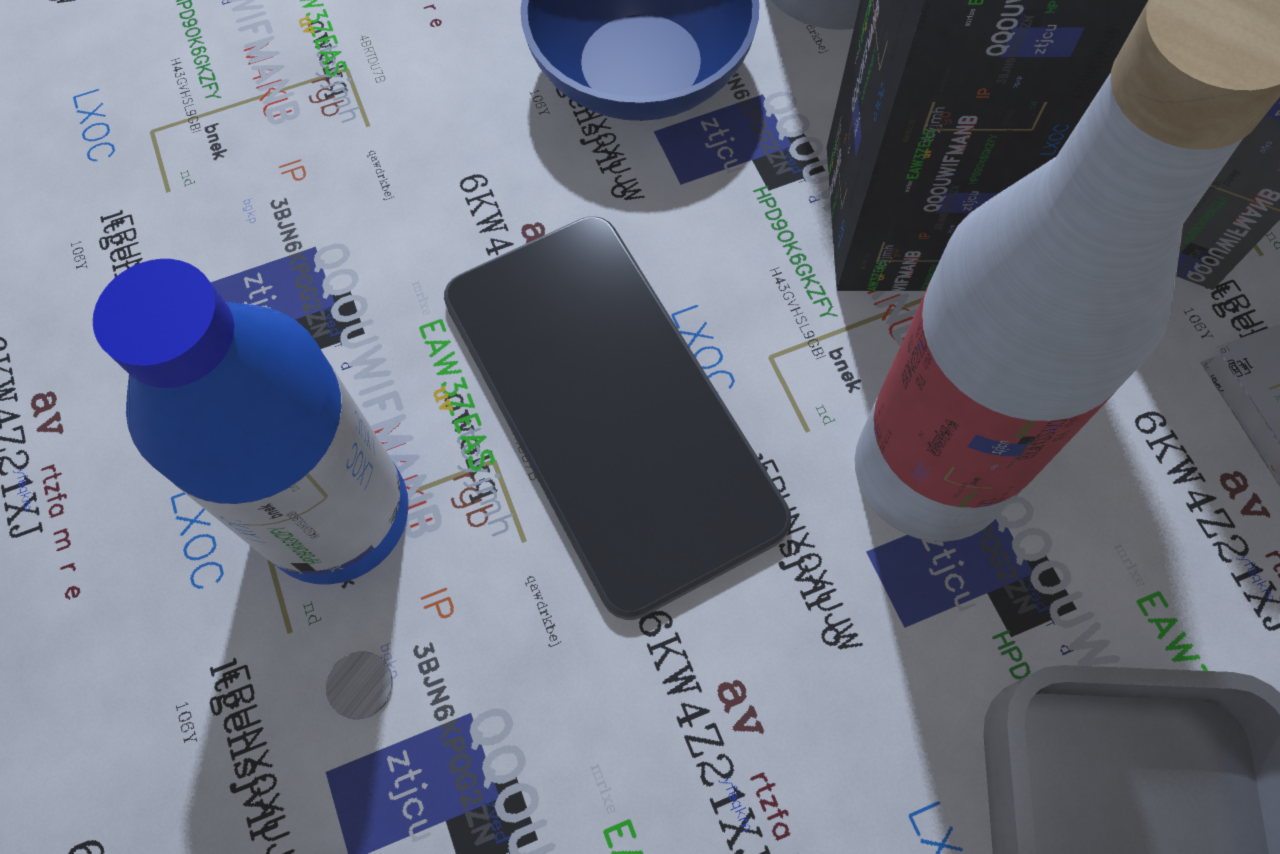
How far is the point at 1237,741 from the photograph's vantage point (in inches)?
14.40

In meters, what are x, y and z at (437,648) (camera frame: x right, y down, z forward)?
(-0.073, 0.080, 0.386)

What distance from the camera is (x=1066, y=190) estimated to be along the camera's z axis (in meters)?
0.24

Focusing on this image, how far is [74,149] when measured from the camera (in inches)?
18.69

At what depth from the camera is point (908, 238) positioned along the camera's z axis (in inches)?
15.86

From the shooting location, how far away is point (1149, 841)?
0.35 m

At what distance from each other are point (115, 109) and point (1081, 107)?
1.338 feet

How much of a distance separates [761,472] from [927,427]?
8.8cm

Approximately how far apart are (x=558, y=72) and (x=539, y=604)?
218mm

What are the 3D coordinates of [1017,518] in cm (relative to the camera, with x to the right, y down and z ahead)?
(14.2, 3.5, 40.1)

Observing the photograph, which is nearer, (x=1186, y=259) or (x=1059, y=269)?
(x=1059, y=269)

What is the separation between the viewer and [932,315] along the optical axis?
0.29 meters

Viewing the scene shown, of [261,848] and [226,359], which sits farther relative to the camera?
[261,848]

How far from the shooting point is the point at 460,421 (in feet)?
1.38

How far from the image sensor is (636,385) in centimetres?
41.6

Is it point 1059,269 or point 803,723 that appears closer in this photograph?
point 1059,269

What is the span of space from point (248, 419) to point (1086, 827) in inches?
11.69
